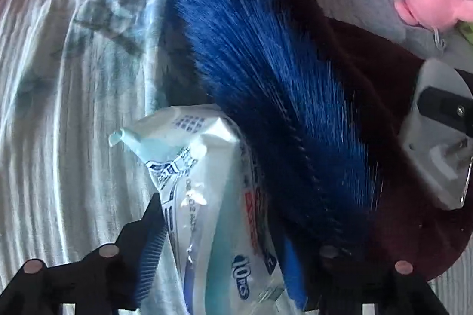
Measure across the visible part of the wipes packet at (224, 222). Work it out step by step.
Physical size ≈ 3.6 cm
Edges: (171, 247), (265, 204)
Size in pixels = √((265 - 171)² + (247 - 204)²) = 103 px
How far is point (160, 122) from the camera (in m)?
0.097
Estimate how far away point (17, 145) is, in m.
0.127
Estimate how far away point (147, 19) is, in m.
0.163
